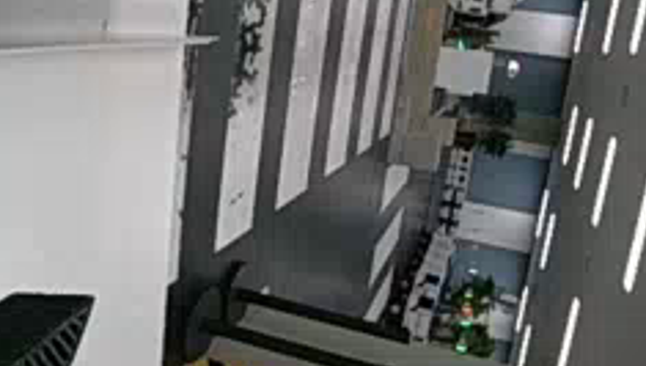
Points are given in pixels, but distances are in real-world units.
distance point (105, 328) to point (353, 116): 4.22 m
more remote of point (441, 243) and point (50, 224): Point (441, 243)
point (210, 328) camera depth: 2.62 m
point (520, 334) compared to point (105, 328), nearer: Point (105, 328)
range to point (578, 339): 8.11 m
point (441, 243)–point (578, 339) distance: 5.30 m
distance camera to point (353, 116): 4.76 m
